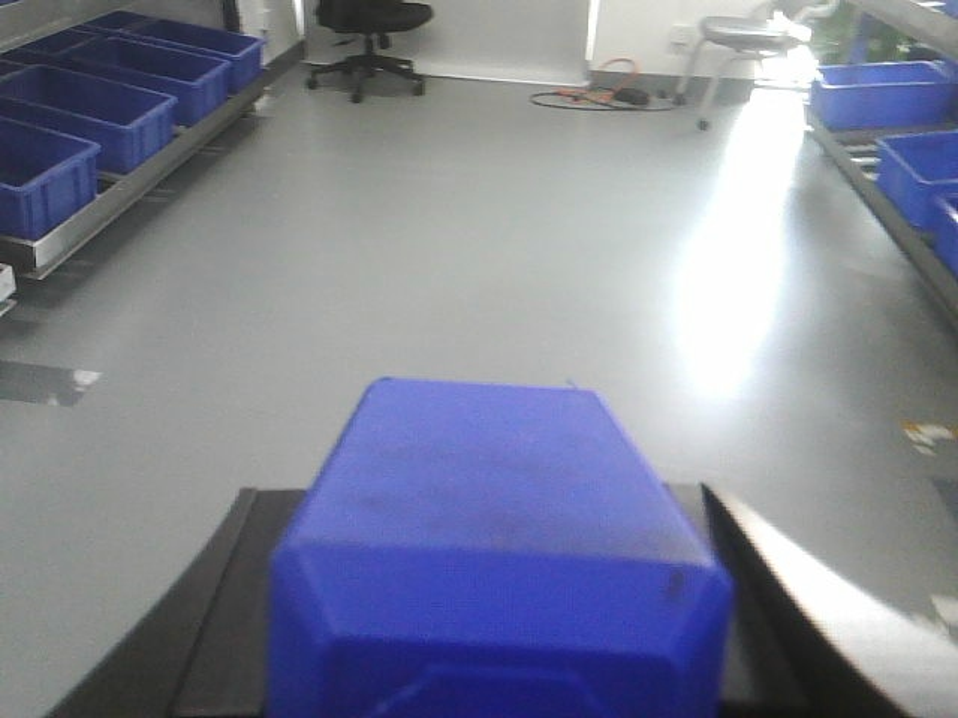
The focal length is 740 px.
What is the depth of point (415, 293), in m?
2.153
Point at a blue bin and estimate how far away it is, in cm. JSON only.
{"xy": [198, 90], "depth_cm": 256.5}
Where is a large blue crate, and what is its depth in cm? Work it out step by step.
Position in the image: (484, 557)
Edge pixels: (277, 548), (705, 548)
Size in pixels = 705 - 277 = 428 px
Physical size ≈ 4.1 cm
Distance from the camera = focal length * physical size / size in pixels = 740 * 4.1 / 428 = 7.1 cm
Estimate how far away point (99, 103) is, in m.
2.380
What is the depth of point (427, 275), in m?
2.250
